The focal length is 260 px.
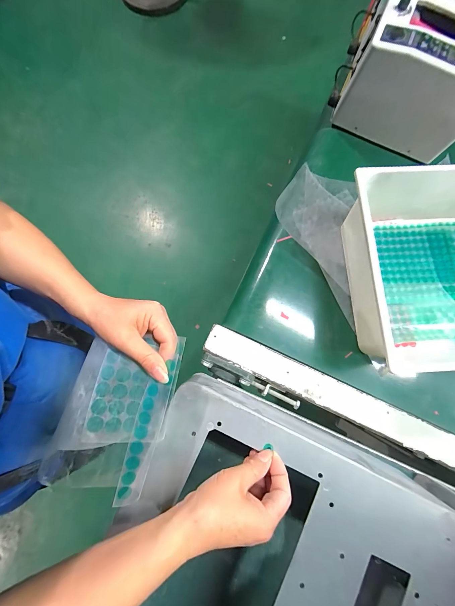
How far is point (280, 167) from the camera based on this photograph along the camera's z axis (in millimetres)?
1460

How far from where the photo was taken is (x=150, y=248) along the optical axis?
4.279ft

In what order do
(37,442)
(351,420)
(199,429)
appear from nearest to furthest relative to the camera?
(199,429)
(37,442)
(351,420)

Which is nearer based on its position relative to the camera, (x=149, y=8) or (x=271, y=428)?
(x=271, y=428)

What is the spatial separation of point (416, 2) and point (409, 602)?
0.760 m

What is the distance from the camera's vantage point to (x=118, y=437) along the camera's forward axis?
0.828 feet

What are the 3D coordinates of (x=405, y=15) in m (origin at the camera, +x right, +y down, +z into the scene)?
(0.269, -0.435, 0.394)

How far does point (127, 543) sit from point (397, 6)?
73.9cm

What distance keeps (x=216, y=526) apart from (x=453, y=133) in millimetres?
650

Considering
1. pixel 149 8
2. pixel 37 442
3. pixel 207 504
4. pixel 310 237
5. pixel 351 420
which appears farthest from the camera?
pixel 149 8

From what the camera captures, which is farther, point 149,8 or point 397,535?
point 149,8

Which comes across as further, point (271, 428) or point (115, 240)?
point (115, 240)

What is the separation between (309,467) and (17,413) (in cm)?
33.7

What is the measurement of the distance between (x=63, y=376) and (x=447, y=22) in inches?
31.55

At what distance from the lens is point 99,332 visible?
247mm

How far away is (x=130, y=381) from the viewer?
0.845ft

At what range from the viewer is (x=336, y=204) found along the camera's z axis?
488mm

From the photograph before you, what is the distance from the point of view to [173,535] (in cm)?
21.0

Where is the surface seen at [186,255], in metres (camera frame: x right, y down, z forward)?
(-0.201, -0.233, 1.290)

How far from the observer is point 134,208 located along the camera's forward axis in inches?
50.80

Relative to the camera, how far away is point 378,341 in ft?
1.222

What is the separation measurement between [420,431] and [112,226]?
4.651 feet

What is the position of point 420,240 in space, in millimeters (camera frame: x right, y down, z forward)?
(340, -111, 458)
